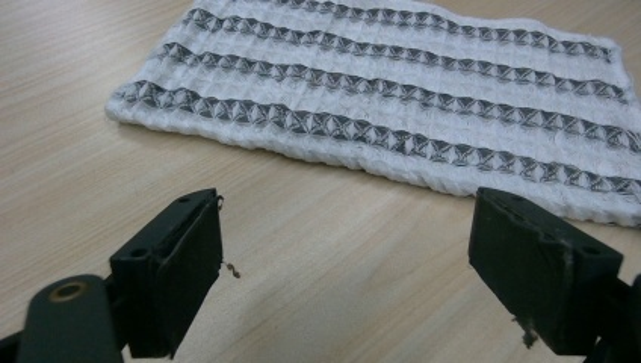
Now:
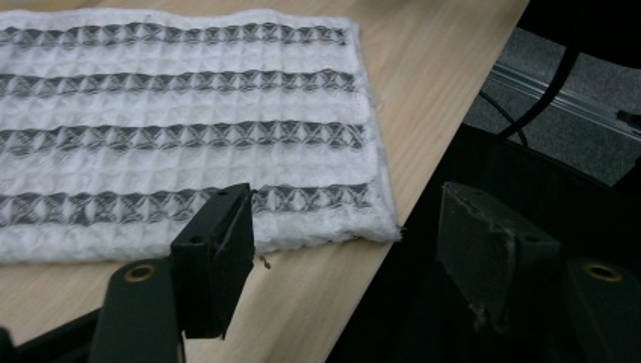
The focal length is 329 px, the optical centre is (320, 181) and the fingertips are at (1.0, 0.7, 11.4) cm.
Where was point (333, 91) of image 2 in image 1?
[605, 99]
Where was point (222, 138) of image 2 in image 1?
[506, 116]
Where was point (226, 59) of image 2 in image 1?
[499, 55]
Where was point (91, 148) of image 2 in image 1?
[402, 100]
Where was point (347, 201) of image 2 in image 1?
[638, 192]
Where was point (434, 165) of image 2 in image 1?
out of view
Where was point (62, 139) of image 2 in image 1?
[382, 88]
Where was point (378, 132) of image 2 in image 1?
out of view
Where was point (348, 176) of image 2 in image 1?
[631, 172]
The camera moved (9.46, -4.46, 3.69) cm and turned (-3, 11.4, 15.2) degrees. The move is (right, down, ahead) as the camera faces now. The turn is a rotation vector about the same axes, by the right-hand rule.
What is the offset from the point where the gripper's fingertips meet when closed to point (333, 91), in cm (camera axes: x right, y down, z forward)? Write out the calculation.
In image 1: (605, 99)
Lens distortion: small
Without the rotation = (605, 99) rotated by (3, -11.4, -15.2) degrees = (482, 36)
Parallax in x = 482 - 333 = 149 px
Pixels from centre = 482 - 320 = 162 px
Depth = (focal length * move right - pixels from centre * move ahead) / parallax = (329 * 9.46 - 162 * 3.69) / 149 = (3112.34 - 597.78) / 149 = 2514.56 / 149 = 16.9 cm
Right of the camera = (x - centre x) * depth / focal length = (333 - 320) * 16.9 / 329 = 0.7 cm
Down from the camera = (y - centre y) * depth / focal length = (91 - 181) * 16.9 / 329 = -4.6 cm
Offset = (right, down, depth) - fingertips = (0.7, -4.6, 16.9) - (1.0, 0.7, 11.4) = (-0.3, -5.3, 5.5) cm
Between the fingers? no
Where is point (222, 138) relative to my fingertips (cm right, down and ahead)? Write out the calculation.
In image 1: (506, 116)
Lens distortion: small
Without the rotation = (506, 116) rotated by (3, -11.4, -15.2) degrees = (407, 69)
Parallax in x = 407 - 222 = 185 px
Pixels from centre = 407 - 320 = 87 px
Depth = (focal length * move right - pixels from centre * move ahead) / parallax = (329 * 9.46 - 87 * 3.69) / 185 = (3112.34 - 321.03) / 185 = 2791.31 / 185 = 15.1 cm
Right of the camera = (x - centre x) * depth / focal length = (222 - 320) * 15.1 / 329 = -4.5 cm
Down from the camera = (y - centre y) * depth / focal length = (138 - 181) * 15.1 / 329 = -2.0 cm
Offset = (right, down, depth) - fingertips = (-4.5, -2.0, 15.1) - (1.0, 0.7, 11.4) = (-5.5, -2.7, 3.7) cm
Between the fingers? no
